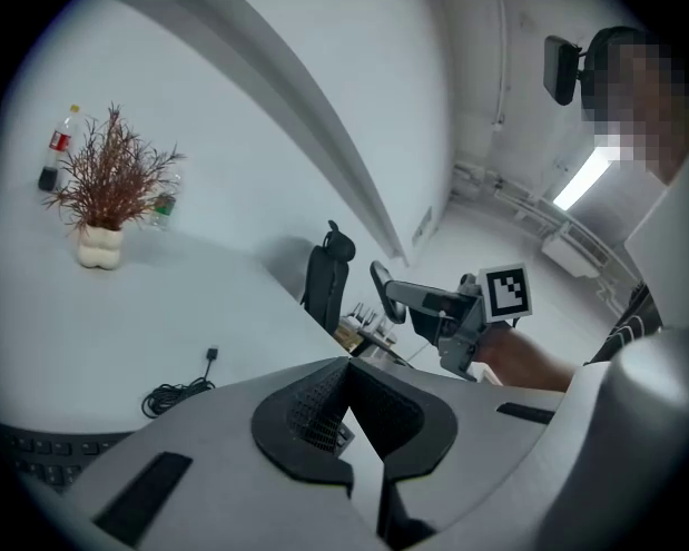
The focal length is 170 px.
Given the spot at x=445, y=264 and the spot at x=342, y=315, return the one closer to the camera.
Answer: spot at x=342, y=315
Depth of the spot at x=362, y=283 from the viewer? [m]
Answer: 1.98
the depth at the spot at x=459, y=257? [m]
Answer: 2.48
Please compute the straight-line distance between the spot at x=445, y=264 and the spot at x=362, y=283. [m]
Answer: 1.60
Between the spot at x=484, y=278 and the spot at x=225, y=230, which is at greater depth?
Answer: spot at x=225, y=230
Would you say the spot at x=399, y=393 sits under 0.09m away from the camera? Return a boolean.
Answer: True
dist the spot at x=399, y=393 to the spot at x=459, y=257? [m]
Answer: 3.08
